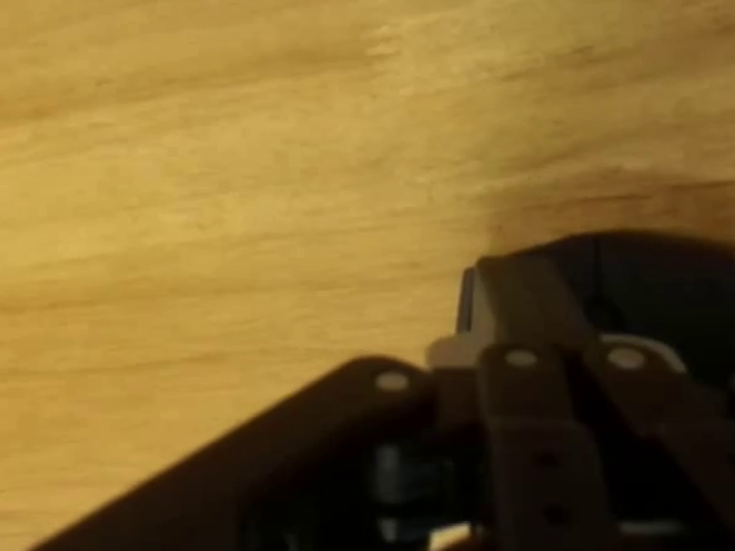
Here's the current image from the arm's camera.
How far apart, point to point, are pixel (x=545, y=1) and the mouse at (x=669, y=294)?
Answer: 6.0 centimetres
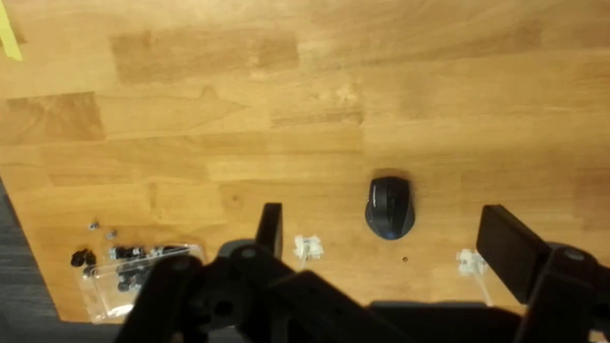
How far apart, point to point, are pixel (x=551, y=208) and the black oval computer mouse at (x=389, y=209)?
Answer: 22.7 centimetres
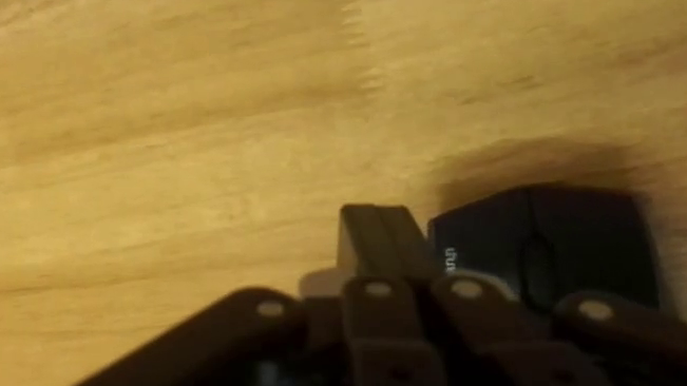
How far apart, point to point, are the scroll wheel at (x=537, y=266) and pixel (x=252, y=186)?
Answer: 8.5 centimetres
